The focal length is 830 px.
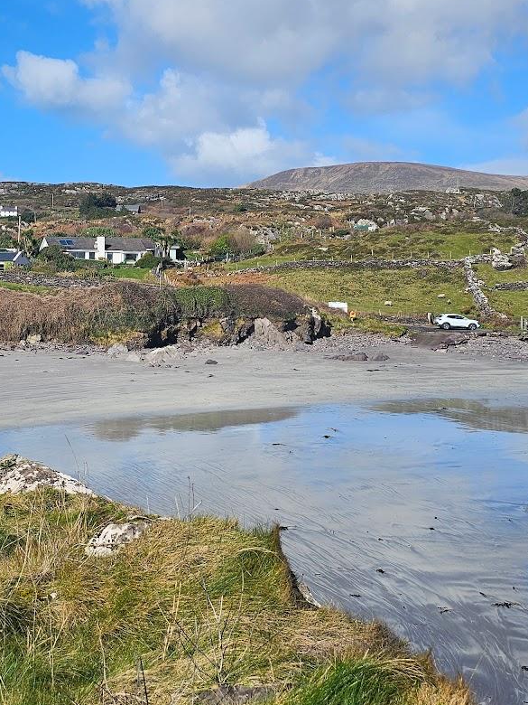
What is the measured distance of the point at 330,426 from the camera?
23100 mm

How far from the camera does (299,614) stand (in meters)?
7.23

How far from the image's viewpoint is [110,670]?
6520mm

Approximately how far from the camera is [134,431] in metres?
21.6

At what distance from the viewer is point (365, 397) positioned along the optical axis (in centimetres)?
2917

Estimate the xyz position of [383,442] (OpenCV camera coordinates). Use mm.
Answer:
(2840, 2155, 20774)

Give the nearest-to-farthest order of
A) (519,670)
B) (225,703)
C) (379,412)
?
(225,703)
(519,670)
(379,412)

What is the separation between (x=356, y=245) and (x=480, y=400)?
4840 centimetres

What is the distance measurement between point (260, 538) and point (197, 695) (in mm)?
2952

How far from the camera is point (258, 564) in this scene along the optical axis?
319 inches

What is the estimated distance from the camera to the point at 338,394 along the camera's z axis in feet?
97.8

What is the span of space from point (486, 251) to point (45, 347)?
146 feet

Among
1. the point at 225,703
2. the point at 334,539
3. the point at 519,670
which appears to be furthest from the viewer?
the point at 334,539

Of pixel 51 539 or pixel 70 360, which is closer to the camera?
pixel 51 539

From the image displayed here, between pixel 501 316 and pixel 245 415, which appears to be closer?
pixel 245 415

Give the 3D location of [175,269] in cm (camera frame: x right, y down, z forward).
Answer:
(-743, -690, 6816)

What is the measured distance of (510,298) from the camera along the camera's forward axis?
59.2m

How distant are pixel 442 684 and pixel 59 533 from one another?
4676 mm

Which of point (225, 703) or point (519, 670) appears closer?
point (225, 703)

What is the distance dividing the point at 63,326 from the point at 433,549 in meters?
34.0

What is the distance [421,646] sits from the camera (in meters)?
9.11

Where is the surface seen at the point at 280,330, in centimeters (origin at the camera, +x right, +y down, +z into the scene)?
(81, -126, 4580)

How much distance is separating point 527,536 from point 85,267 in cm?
5606
